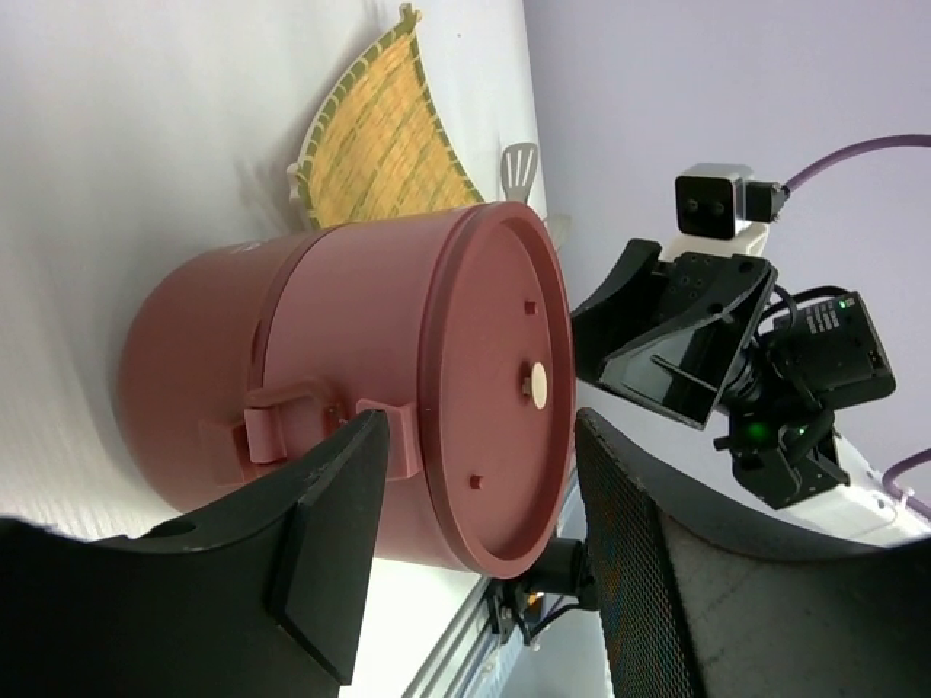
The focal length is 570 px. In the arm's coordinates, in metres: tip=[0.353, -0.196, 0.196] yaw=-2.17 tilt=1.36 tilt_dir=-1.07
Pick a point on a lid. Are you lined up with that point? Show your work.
Lid: at (496, 356)
Spot straight below the gripper: (271, 428)
Error right in the picture ≈ 0.066 m
Error up in the picture ≈ 0.031 m
Picture right, in the arm's axes = (cos(yaw), sin(yaw)) = (cos(-2.17), sin(-2.17)) = (-0.564, -0.826)
Picture up, in the arm's axes = (-sin(yaw), cos(yaw)) = (0.826, -0.564)
Move = error right × picture right + error up × picture up = 0.066 × (-0.564, -0.826) + 0.031 × (0.826, -0.564) = (-0.012, -0.072) m
Goal = tip + move = (0.353, -0.196) + (-0.012, -0.072) = (0.341, -0.268) m
Distance to move = √((-0.012)² + (-0.072)²) = 0.073 m
Lined up (within 0.02 m)? 0.073 ≥ 0.02, so no
